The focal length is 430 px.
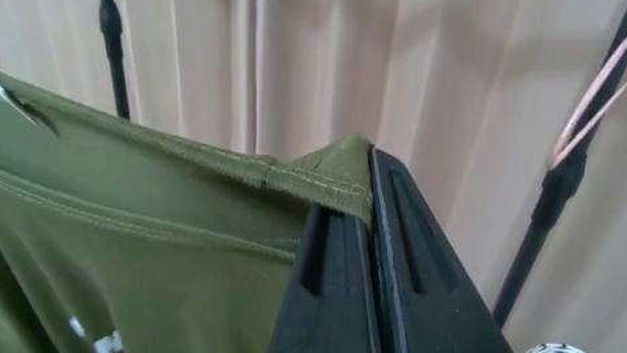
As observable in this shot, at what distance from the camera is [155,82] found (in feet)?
3.52

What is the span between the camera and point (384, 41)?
0.75 meters

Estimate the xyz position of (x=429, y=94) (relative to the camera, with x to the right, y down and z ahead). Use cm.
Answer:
(20.7, -14.5, 75.8)

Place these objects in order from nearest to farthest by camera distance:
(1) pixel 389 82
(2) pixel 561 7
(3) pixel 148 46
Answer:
1. (2) pixel 561 7
2. (1) pixel 389 82
3. (3) pixel 148 46

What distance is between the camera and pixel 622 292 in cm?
79.2

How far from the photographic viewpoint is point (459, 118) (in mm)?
746

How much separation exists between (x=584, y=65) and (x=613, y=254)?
1.206 ft

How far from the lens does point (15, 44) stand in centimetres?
119.8

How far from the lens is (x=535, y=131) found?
0.71 meters

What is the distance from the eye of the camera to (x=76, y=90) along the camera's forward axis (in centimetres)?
119.3

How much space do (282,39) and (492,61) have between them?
38.2cm

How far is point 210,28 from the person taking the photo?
0.89m

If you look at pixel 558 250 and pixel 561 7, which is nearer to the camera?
pixel 561 7

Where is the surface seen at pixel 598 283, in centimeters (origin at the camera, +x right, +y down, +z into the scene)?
(55.4, 20.8, 80.3)

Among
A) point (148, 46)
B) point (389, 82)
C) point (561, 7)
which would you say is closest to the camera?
point (561, 7)

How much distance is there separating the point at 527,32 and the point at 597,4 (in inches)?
3.72

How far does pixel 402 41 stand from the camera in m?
0.74

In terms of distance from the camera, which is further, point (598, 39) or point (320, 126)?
point (320, 126)

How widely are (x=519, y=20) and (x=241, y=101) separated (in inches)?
23.01

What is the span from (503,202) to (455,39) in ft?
1.05

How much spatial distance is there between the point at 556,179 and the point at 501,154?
327 mm

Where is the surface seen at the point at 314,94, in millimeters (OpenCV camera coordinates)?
(3, -165, 874)
